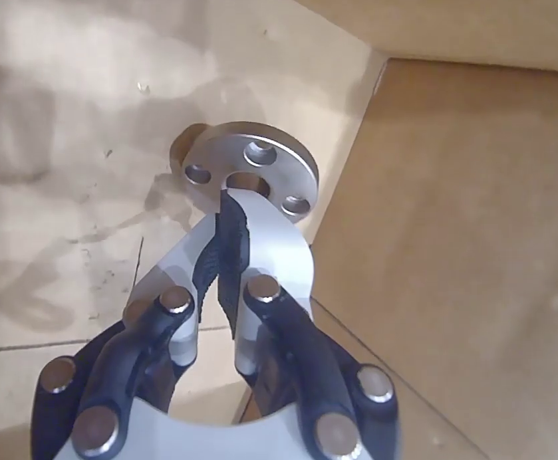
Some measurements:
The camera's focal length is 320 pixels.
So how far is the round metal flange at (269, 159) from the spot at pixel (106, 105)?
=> 6.6 centimetres
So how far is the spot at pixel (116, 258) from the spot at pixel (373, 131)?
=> 14.8 centimetres
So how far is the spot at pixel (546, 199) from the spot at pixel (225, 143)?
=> 11.9 centimetres
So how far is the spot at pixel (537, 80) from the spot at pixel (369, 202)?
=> 8.5 centimetres
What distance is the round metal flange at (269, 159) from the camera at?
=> 12.1 centimetres
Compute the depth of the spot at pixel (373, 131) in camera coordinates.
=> 17.9 centimetres
